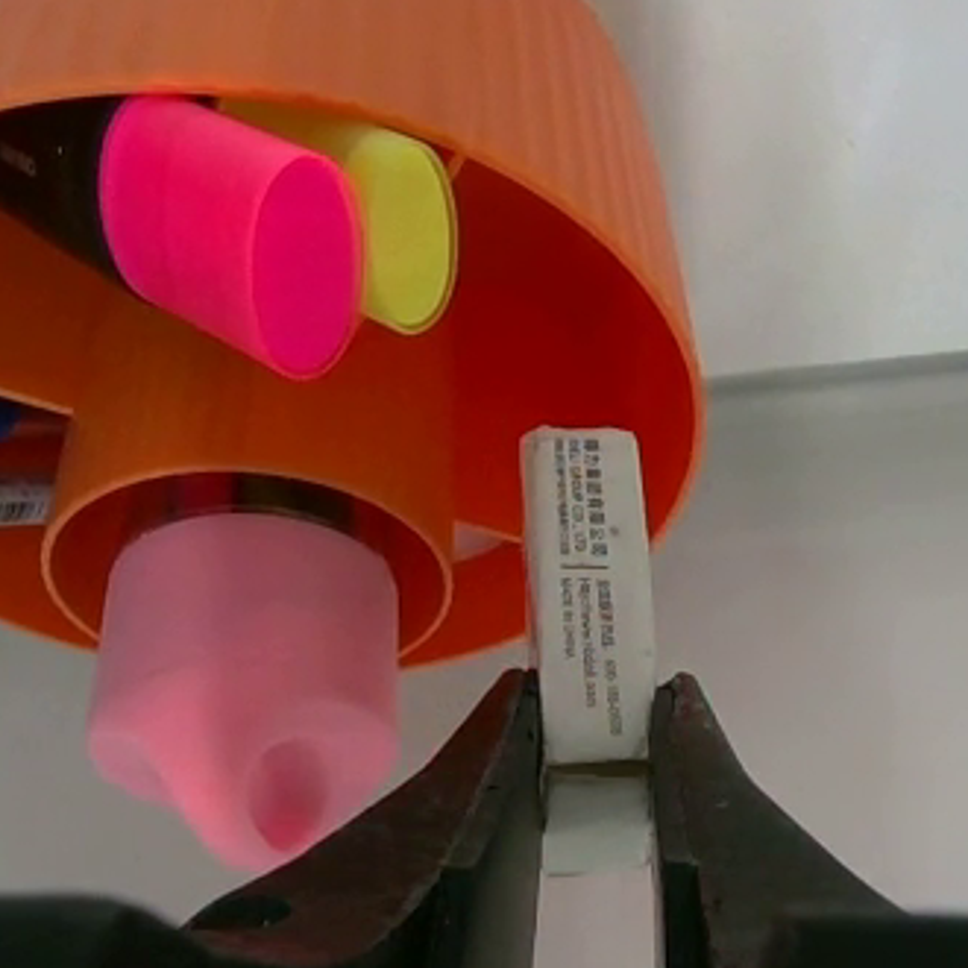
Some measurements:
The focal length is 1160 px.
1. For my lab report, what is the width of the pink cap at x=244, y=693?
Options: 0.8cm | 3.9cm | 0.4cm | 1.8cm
3.9cm
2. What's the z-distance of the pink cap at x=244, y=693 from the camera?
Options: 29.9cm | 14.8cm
14.8cm
